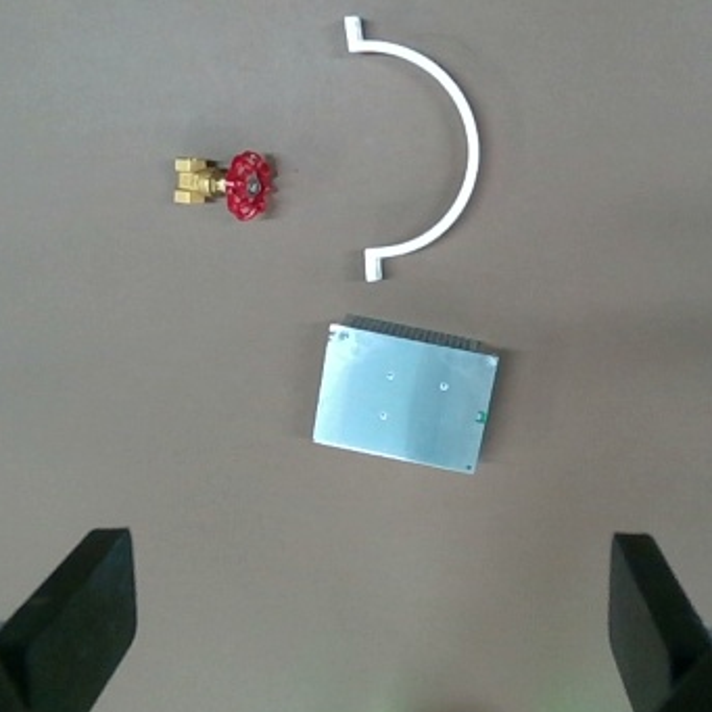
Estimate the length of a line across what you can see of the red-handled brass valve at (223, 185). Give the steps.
Physical size ~ 7.3 cm
Opposite edges: (176, 185), (270, 185)
Size in pixels = 270 - 176 = 94 px
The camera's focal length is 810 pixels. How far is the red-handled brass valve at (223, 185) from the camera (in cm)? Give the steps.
Depth = focal length * physical size / size in pixels = 810 * 7.3 / 94 = 62.9 cm
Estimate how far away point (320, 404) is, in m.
0.629
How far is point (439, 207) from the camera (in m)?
0.630
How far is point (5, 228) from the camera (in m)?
0.664
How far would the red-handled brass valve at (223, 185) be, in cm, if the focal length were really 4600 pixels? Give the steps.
Depth = focal length * physical size / size in pixels = 4600 * 7.3 / 94 = 357.2 cm
